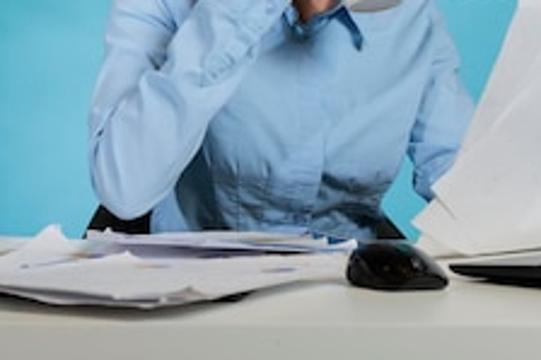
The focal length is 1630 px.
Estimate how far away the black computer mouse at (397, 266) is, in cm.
106.5
